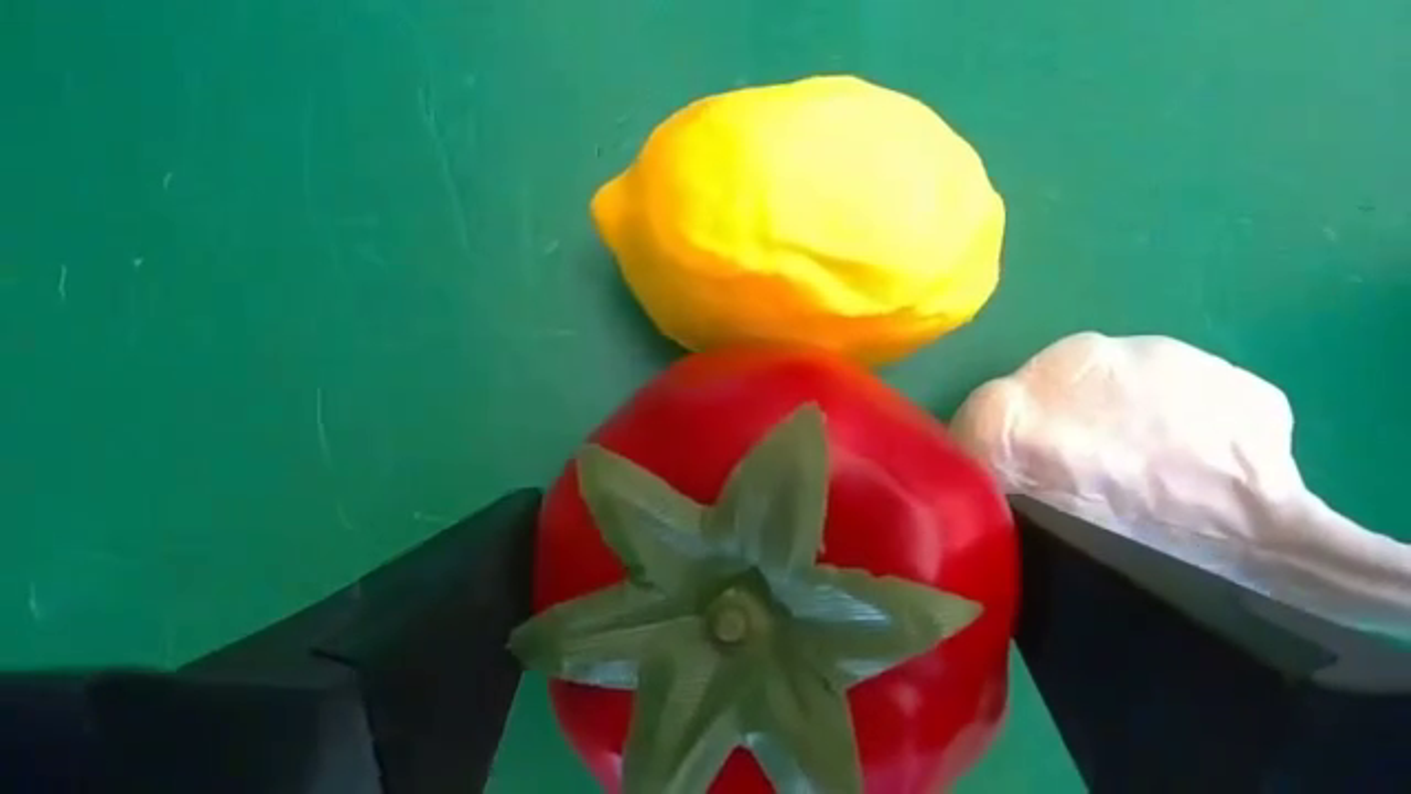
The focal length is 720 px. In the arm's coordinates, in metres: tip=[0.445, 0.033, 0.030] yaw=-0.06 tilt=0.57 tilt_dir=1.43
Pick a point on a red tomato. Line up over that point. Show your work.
Red tomato: pixel (770, 585)
Spot straight below the gripper: (778, 523)
Gap right in the image ≈ -0.006 m
Gap up in the image ≈ -0.007 m
Image right, in the arm's axes = (cos(yaw), sin(yaw)) = (cos(-0.06), sin(-0.06)) = (0.998, -0.060)
Image up, in the arm's axes = (-sin(yaw), cos(yaw)) = (0.060, 0.998)
Move = gap right * image right + gap up * image up = -0.006 * (0.998, -0.060) + (-0.007) * (0.060, 0.998) = (-0.006, -0.007) m
New position = tip + move = (0.445, 0.033) + (-0.006, -0.007) = (0.439, 0.026) m
Distance to move = sqrt((-0.006)^2 + (-0.007)^2) = 0.009 m
Lined up before the move (within 0.02 m)? 0.009 < 0.02, so yes
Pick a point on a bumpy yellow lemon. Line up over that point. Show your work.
Bumpy yellow lemon: pixel (805, 210)
Spot straight below the gripper: (778, 523)
Gap right in the image ≈ 0.003 m
Gap up in the image ≈ 0.045 m
Image right, in the arm's axes = (cos(yaw), sin(yaw)) = (cos(-0.06), sin(-0.06)) = (0.998, -0.060)
Image up, in the arm's axes = (-sin(yaw), cos(yaw)) = (0.060, 0.998)
Move = gap right * image right + gap up * image up = 0.003 * (0.998, -0.060) + 0.045 * (0.060, 0.998) = (0.006, 0.045) m
New position = tip + move = (0.445, 0.033) + (0.006, 0.045) = (0.451, 0.078) m
Distance to move = sqrt(0.006^2 + 0.045^2) = 0.045 m
Lined up before the move (within 0.02 m)? 0.045 >= 0.02, so no
